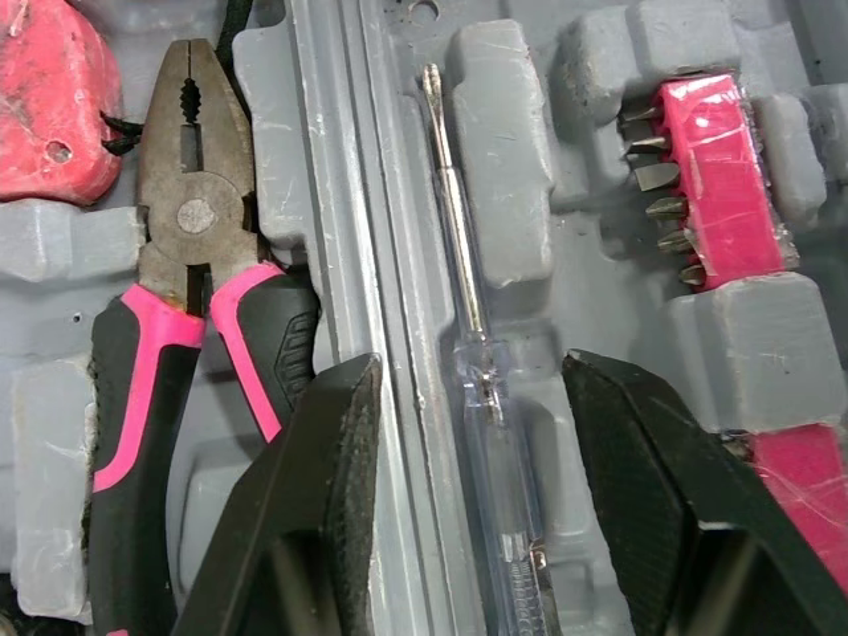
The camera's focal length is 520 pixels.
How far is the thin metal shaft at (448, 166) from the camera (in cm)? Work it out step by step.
Physical span: about 6.3 cm
Endpoints: (432, 63), (475, 331)
Apparent span = sqrt((475 - 432)^2 + (331 - 63)^2) = 271 px
Depth = focal length * physical span / apparent span = 520 * 6.3 / 271 = 12.1 cm
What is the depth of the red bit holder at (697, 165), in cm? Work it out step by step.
Physical span: about 4.5 cm
Endpoints: (675, 81), (728, 281)
Apparent span = sqrt((728 - 675)^2 + (281 - 81)^2) = 207 px
Depth = focal length * physical span / apparent span = 520 * 4.5 / 207 = 11.3 cm
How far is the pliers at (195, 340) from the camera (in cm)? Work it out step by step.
Physical span: about 4.7 cm
Endpoints: (92, 332), (312, 351)
Apparent span = sqrt((312 - 92)^2 + (351 - 332)^2) = 221 px
Depth = focal length * physical span / apparent span = 520 * 4.7 / 221 = 11.1 cm
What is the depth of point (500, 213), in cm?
11.3
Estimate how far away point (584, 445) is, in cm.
9.2
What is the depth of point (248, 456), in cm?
11.7
